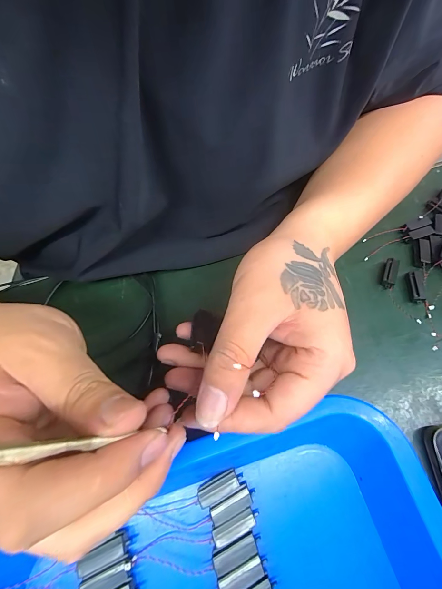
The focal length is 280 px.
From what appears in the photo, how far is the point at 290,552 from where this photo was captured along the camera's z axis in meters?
0.188

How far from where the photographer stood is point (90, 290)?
0.276 meters

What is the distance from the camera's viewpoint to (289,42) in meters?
0.154

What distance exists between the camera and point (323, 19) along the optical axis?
153 mm

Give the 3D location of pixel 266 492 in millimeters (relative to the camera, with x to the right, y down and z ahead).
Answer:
(32, 133, 199)

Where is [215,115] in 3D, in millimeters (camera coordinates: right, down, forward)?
(-3, -115, 173)

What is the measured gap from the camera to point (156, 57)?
0.495 ft

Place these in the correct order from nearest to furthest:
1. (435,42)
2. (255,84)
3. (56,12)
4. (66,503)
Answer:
(66,503), (56,12), (255,84), (435,42)

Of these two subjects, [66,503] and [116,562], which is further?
[116,562]

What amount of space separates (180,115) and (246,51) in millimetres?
52

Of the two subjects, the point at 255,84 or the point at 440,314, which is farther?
the point at 440,314

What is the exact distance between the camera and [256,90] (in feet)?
0.539

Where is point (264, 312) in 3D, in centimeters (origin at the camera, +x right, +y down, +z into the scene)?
(2.4, 0.9, 14.8)

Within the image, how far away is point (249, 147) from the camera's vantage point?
0.639 feet

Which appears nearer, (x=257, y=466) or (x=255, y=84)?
(x=255, y=84)

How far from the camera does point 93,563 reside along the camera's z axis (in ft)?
0.601

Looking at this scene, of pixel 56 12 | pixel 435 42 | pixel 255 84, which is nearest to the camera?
pixel 56 12

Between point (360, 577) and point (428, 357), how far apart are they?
0.516ft

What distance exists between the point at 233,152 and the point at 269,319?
5.01 inches

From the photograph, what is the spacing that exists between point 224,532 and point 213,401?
99mm

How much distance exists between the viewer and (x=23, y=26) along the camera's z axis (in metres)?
0.133

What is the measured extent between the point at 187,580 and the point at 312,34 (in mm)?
339

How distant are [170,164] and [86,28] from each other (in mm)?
84
